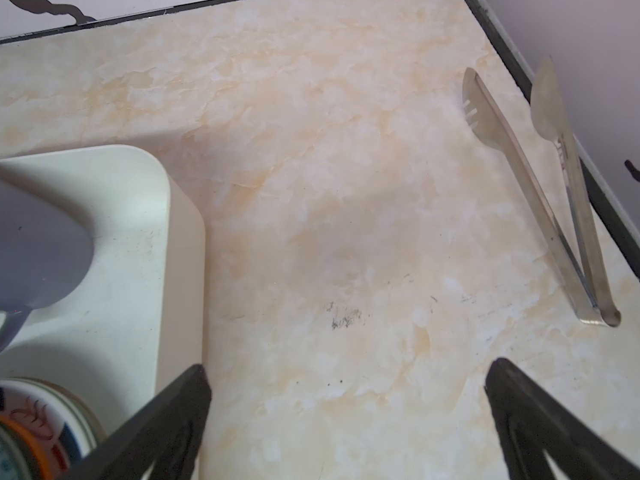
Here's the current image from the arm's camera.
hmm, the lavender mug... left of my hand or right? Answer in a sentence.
Pretty sure it's left.

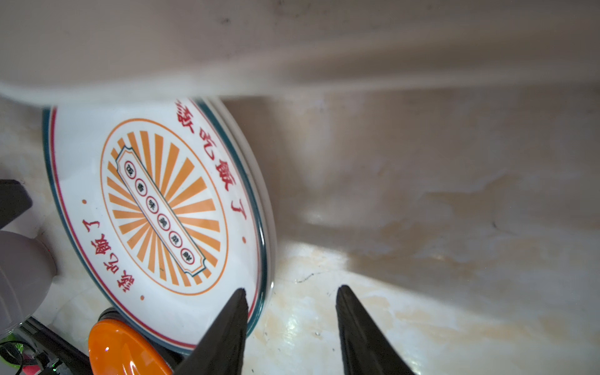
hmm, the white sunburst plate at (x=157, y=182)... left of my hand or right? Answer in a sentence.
Pretty sure it's left.

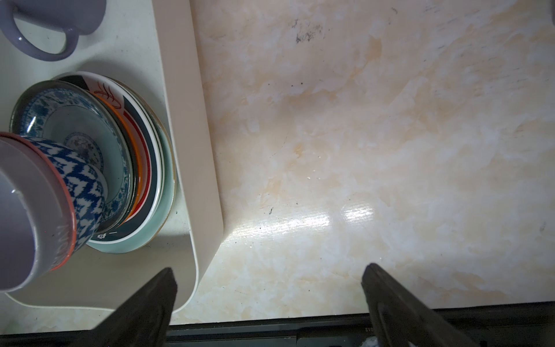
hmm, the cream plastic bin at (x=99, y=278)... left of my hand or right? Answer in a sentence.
Pretty sure it's left.

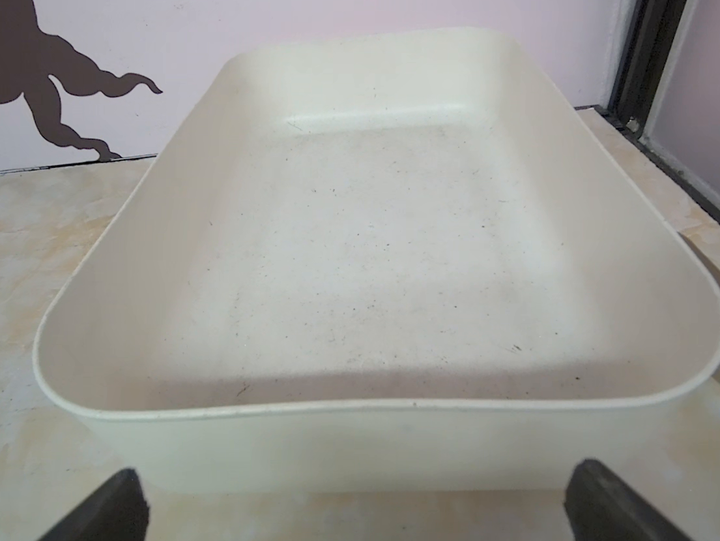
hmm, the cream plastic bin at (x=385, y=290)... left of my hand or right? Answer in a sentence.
Pretty sure it's right.

